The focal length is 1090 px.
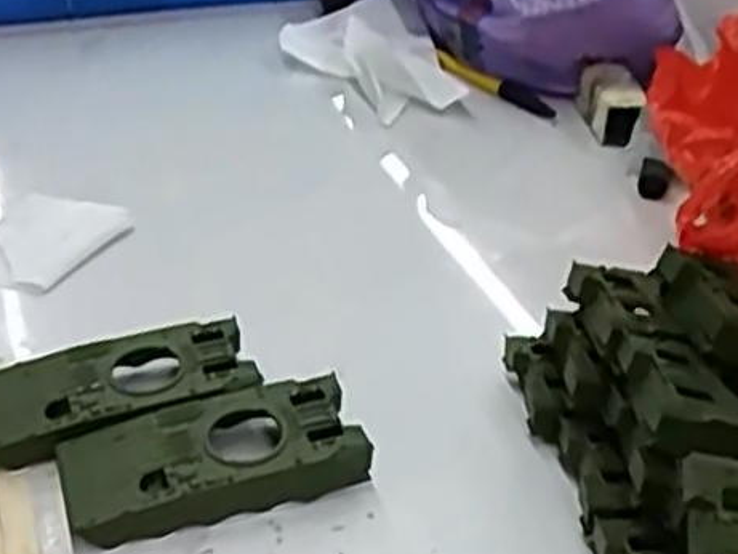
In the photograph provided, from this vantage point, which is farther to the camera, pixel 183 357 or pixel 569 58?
pixel 569 58

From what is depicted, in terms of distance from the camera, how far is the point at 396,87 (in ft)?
2.186

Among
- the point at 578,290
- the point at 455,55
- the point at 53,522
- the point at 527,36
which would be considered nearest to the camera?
the point at 53,522

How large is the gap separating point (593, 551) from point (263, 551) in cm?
11.0

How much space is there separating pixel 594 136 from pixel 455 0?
12.5 cm

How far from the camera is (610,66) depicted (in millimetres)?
666

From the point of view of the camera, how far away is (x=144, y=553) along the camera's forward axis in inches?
14.34

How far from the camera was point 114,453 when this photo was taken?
1.265ft

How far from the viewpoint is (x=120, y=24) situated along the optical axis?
788 mm

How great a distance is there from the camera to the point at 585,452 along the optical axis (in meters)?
0.392

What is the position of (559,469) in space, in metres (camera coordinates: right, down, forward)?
(0.071, 0.072, 0.413)

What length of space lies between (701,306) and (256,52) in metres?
0.445

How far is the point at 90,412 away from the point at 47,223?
0.149 m

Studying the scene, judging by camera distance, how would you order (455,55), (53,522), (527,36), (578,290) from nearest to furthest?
(53,522) → (578,290) → (527,36) → (455,55)

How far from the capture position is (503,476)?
0.409 m

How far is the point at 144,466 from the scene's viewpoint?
1.239 feet

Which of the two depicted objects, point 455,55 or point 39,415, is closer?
point 39,415

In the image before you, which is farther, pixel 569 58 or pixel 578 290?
pixel 569 58

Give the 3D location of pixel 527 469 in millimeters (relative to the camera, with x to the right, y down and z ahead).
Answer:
(59, 72, 412)

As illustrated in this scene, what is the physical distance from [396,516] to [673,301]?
0.402ft

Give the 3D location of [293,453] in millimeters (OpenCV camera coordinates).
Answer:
(-26, 61, 380)

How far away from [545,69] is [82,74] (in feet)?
1.030

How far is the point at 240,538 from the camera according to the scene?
37.2cm
